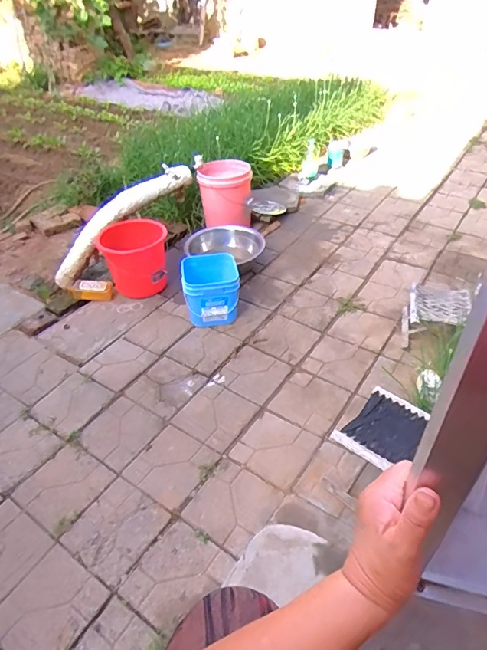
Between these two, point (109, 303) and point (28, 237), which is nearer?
point (109, 303)

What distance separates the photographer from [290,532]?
1089mm

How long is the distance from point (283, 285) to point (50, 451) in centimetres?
114.6

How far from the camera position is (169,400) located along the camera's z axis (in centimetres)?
152.6

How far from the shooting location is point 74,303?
1886 millimetres

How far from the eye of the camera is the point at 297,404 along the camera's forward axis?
1501 mm

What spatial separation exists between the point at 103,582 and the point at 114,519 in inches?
6.30

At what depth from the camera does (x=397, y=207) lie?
235.3 cm

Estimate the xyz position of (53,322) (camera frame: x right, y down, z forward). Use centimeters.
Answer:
(-80.2, -1.1, 181.9)

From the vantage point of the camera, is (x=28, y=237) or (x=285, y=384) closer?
(x=285, y=384)

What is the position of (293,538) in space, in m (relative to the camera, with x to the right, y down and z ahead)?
(0.125, 0.532, 1.073)

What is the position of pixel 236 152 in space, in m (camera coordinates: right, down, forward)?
(-0.042, -1.003, 2.508)

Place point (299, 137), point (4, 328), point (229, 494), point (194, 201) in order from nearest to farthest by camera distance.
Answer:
1. point (229, 494)
2. point (4, 328)
3. point (194, 201)
4. point (299, 137)

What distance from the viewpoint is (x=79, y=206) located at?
2453 millimetres

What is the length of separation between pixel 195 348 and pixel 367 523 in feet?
4.408

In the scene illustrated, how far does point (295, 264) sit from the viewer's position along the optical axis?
2.081 metres

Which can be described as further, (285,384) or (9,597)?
(285,384)

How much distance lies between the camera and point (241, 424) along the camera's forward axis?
56.76 inches

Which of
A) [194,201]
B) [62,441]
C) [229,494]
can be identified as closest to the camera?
[229,494]

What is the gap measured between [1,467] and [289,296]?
125.6 cm

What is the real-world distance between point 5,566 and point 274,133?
7.884ft

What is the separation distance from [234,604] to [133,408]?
113.0 centimetres

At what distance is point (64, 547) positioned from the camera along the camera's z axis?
116.5cm
